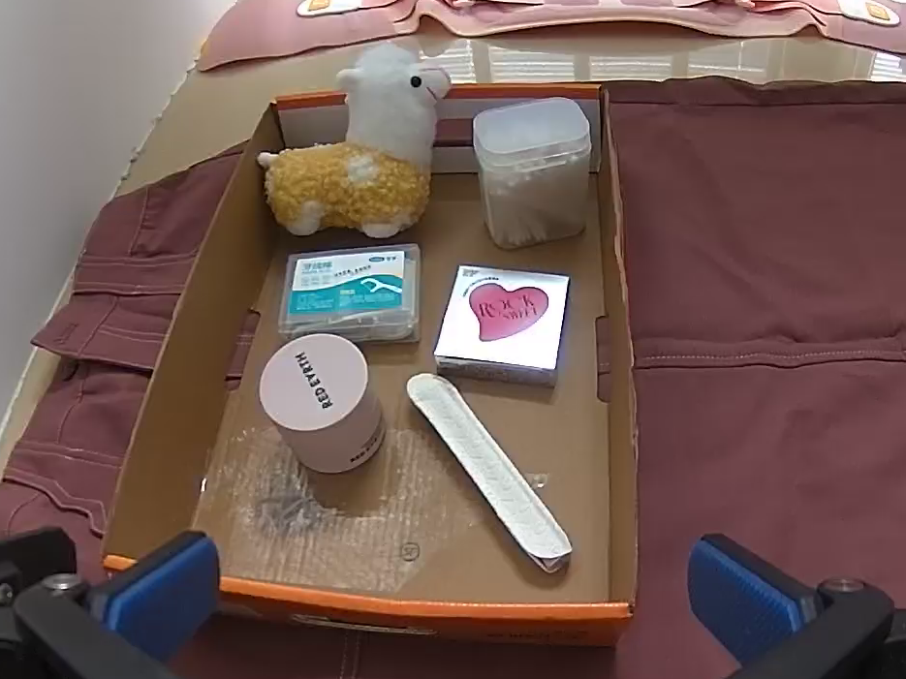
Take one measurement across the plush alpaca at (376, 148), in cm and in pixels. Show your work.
Actual size ≈ 13.6 cm
Endpoints: (293, 233), (448, 76)
Size in pixels = √((448 - 293)² + (233 - 76)²) = 221 px
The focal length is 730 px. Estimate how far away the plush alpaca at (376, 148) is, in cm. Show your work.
Distance = focal length × actual size / size in pixels = 730 × 13.6 / 221 = 44.9 cm
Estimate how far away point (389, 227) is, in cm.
43.0
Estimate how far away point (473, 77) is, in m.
0.575
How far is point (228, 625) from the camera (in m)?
0.329
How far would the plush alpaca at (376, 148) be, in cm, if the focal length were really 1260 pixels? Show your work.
Distance = focal length × actual size / size in pixels = 1260 × 13.6 / 221 = 77.5 cm
